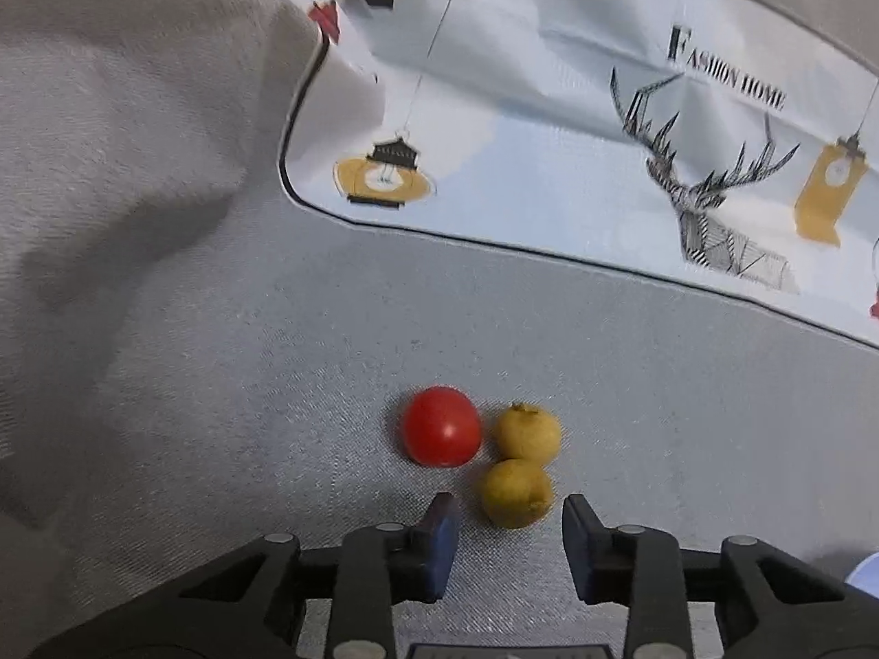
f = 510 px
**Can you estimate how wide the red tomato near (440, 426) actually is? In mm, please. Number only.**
31

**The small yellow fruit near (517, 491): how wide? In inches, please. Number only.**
1.1

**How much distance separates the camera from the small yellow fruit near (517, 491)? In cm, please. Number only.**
18.3

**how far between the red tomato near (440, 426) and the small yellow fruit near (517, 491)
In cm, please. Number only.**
3.7

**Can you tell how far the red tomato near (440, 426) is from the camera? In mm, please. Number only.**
188

